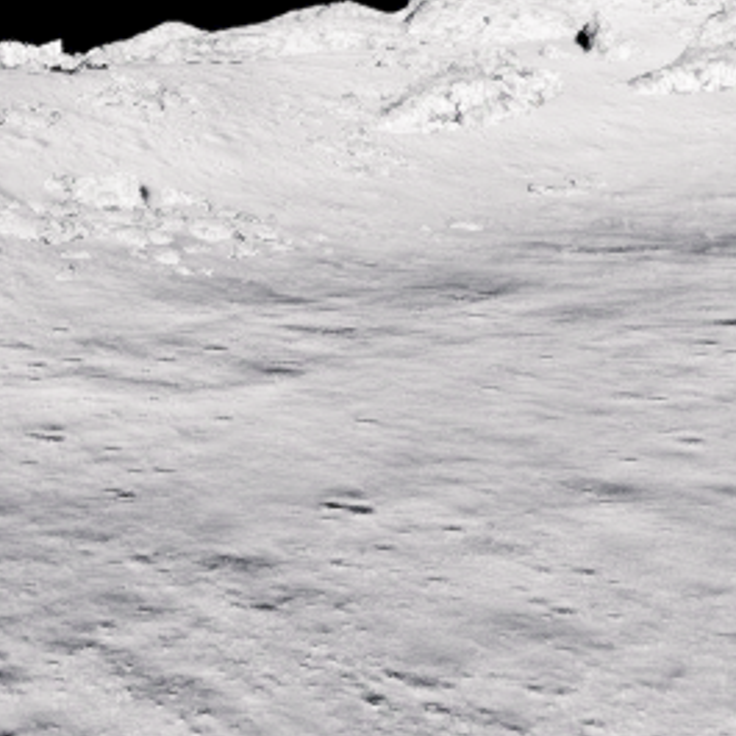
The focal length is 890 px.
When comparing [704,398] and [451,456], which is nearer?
[451,456]

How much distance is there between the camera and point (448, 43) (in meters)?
60.9

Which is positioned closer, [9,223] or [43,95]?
[9,223]

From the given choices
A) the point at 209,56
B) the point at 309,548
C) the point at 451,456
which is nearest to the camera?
the point at 309,548

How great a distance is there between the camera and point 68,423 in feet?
58.0

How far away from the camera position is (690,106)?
52384 millimetres

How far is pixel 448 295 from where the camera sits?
1077 inches

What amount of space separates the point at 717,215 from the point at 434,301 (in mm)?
16536

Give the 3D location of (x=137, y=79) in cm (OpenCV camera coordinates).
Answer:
(-1237, -1546, 4607)

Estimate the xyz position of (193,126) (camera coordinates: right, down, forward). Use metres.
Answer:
(-8.63, -11.78, 42.54)

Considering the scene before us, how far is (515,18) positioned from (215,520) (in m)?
56.4

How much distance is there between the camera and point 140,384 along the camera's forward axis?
65.3ft

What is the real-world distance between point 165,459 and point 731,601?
29.8 ft

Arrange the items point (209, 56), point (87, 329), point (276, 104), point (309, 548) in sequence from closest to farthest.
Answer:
point (309, 548), point (87, 329), point (276, 104), point (209, 56)

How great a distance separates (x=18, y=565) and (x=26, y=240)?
18553 millimetres

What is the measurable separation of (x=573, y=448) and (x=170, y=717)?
976 cm

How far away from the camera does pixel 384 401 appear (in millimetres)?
19183

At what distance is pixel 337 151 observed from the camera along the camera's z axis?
141 feet

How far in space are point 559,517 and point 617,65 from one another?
48.4 m

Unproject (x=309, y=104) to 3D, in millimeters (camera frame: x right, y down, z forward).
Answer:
(-3428, -14151, 48303)

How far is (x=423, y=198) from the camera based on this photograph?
129 ft

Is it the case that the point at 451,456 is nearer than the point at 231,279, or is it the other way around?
the point at 451,456

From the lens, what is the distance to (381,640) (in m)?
11.5
